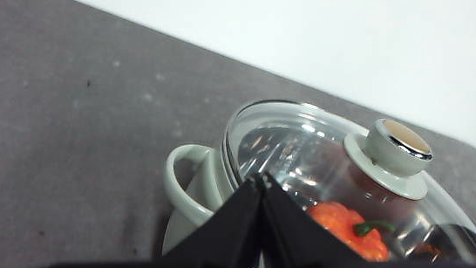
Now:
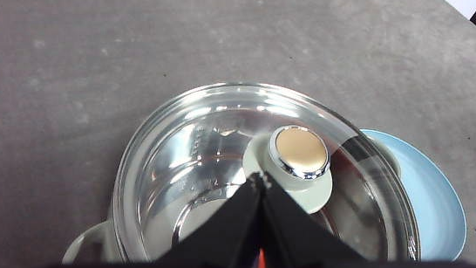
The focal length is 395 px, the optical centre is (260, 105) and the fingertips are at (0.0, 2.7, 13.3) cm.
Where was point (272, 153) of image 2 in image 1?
[381, 130]
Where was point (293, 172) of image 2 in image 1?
[399, 145]
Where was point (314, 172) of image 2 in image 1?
[416, 152]
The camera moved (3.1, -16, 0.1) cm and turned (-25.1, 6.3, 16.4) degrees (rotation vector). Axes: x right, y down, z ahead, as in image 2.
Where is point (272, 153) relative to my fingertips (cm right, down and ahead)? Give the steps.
Same point in image 1: (381, 130)
Lens distortion: small
Corrected for the turn = (381, 130) rotated by (25.1, -6.3, -16.4) degrees = (320, -79)
Shift in y = -79 - 153 = -232 px
Pixels from centre = -79 - 105 = -184 px
Depth = (focal length * move down - pixels from centre * move ahead) / shift = (395 * (-16) - (-184) * 0.1) / (-232) = (-6320 - (-18.4)) / (-232) = -6301.6 / (-232) = 27.2 cm
Right of the camera = (x - centre x) * depth / focal length = (272 - 260) * 27.2 / 395 = 0.8 cm
Down from the camera = (y - centre y) * depth / focal length = (153 - 105) * 27.2 / 395 = 3.3 cm
Offset = (right, down, depth) - fingertips = (0.8, 3.3, 27.2) - (0.0, 2.7, 13.3) = (0.8, 0.6, 13.9) cm
Would the fingertips close on that exact spot? no
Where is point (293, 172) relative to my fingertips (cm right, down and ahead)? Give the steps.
Same point in image 1: (399, 145)
Lens distortion: small
Corrected for the turn = (399, 145) rotated by (25.1, -6.3, -16.4) degrees = (340, -67)
Shift in y = -67 - 172 = -239 px
Pixels from centre = -67 - 105 = -172 px
Depth = (focal length * move down - pixels from centre * move ahead) / shift = (395 * (-16) - (-172) * 0.1) / (-239) = (-6320 - (-17.2)) / (-239) = -6302.8 / (-239) = 26.4 cm
Right of the camera = (x - centre x) * depth / focal length = (293 - 260) * 26.4 / 395 = 2.2 cm
Down from the camera = (y - centre y) * depth / focal length = (172 - 105) * 26.4 / 395 = 4.5 cm
Offset = (right, down, depth) - fingertips = (2.2, 4.5, 26.4) - (0.0, 2.7, 13.3) = (2.2, 1.8, 13.1) cm
Would the fingertips close on that exact spot? no
